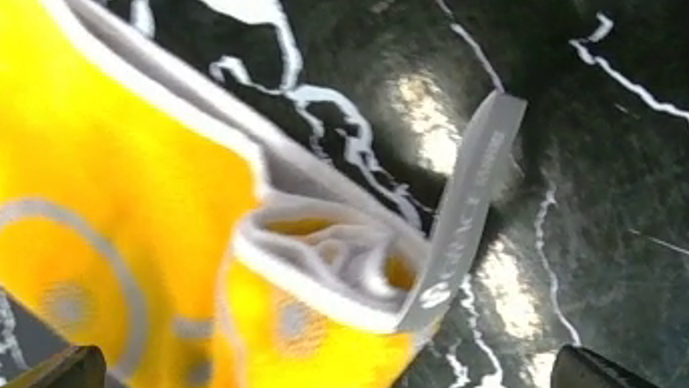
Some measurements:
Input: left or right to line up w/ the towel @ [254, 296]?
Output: left
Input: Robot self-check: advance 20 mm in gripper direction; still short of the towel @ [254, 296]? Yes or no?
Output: yes
